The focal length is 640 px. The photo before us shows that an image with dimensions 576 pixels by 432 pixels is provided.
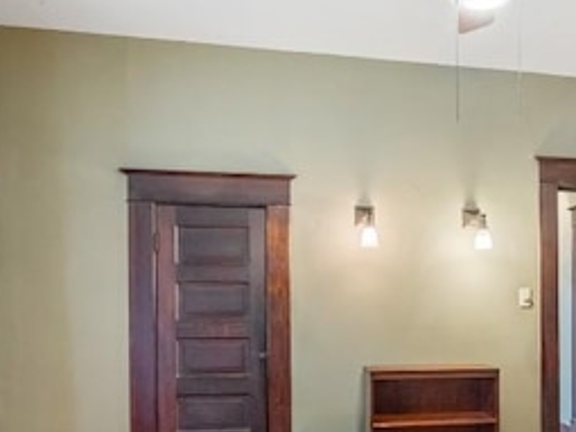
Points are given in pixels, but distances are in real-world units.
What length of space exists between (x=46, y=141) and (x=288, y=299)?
5.43 feet

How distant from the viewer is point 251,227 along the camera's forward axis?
159 inches

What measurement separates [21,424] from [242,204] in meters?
1.79

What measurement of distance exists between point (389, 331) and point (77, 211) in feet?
6.54

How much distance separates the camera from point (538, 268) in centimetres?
412

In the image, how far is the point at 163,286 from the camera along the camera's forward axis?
13.1 feet

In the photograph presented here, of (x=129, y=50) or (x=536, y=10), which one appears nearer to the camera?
(x=536, y=10)

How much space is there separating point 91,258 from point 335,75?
1.86 m

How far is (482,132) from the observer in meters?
4.25

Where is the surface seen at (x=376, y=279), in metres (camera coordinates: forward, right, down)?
(4.08, 0.58, 0.42)

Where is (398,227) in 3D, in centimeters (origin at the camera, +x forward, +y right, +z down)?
(413, 74, 8)

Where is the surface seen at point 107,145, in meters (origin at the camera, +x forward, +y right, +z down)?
(4.13, -1.02, -0.38)

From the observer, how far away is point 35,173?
4.08 meters

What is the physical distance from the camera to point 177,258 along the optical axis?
158 inches

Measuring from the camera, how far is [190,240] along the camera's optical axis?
4.04 meters

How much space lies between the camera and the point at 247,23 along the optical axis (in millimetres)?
3880

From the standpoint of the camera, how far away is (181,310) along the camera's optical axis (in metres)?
3.98

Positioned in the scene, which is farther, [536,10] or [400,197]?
[400,197]

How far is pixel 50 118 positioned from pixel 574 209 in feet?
14.2

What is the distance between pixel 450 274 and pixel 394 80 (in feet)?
4.32

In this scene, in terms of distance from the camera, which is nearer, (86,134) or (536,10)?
(536,10)
